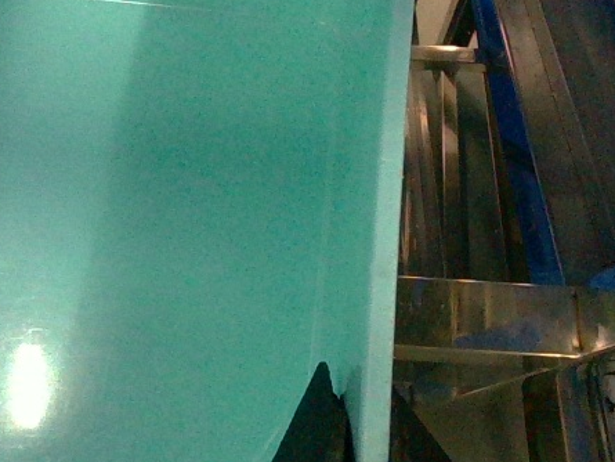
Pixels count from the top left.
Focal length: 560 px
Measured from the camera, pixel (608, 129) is 333 millimetres away.
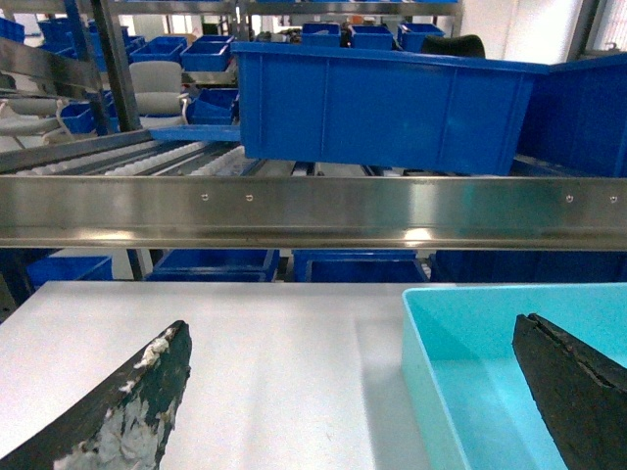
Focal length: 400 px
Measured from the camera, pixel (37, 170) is 645 millimetres away.
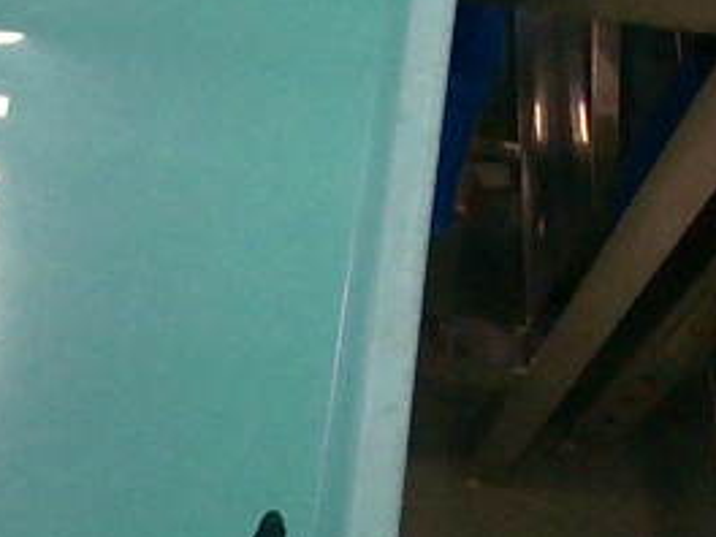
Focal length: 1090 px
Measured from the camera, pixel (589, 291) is 702 millimetres away.
